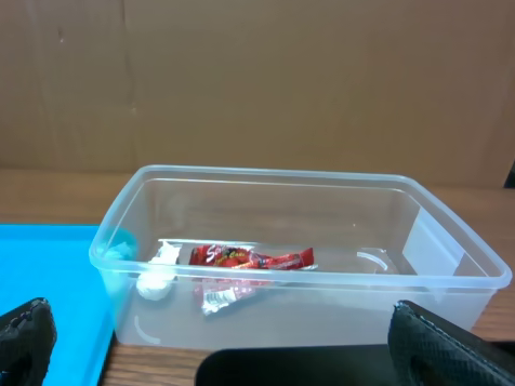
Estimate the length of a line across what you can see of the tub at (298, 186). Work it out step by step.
Physical size ~ 30.9 cm
Edges: (89, 254), (510, 270)
Size in the image = sqrt((510 - 89)**2 + (270 - 254)**2) = 421 px
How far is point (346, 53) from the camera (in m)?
0.540
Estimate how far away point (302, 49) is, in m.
0.539
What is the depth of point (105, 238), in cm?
28.3
